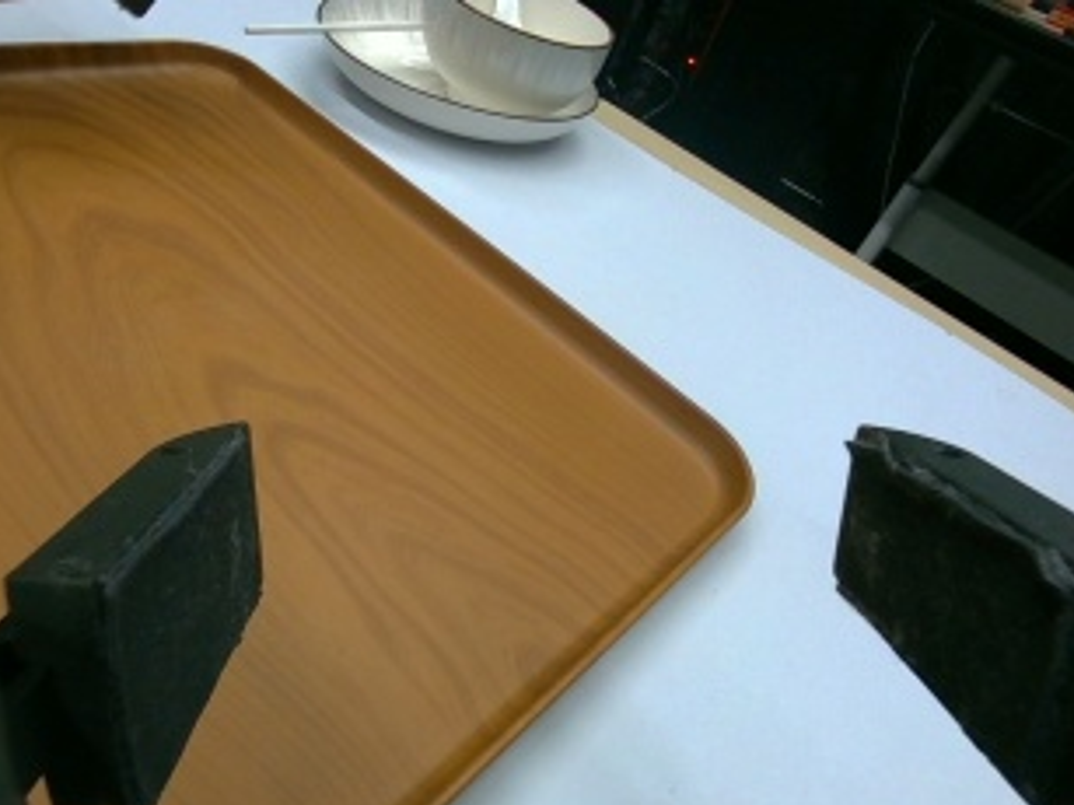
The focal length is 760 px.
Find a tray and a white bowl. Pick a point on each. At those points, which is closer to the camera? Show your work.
Tray: at (92, 260), depth ~ 27.4 cm
White bowl: at (519, 68), depth ~ 41.0 cm
Compare the depths: 27.4 < 41.0
Answer: tray
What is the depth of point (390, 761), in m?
0.178
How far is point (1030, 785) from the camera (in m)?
0.070
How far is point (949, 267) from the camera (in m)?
1.484
